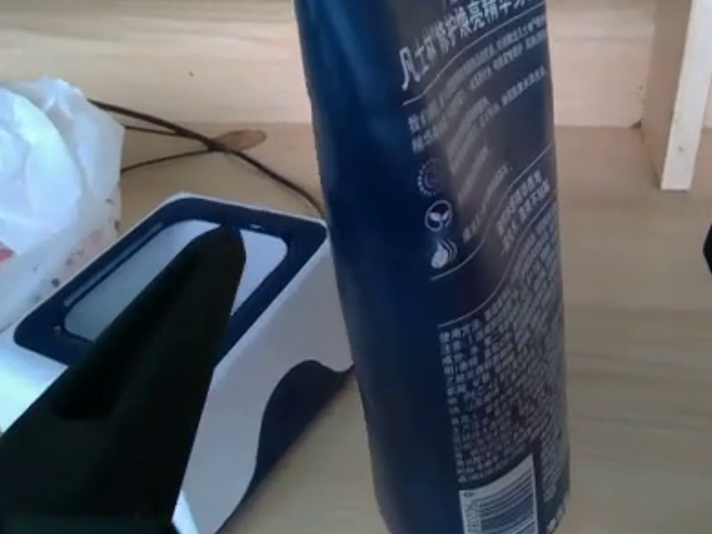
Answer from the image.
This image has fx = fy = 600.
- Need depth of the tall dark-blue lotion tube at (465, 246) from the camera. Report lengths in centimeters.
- 9.7 cm.
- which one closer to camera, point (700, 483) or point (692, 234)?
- Point (700, 483).
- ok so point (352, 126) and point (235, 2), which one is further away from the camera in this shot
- Point (235, 2).
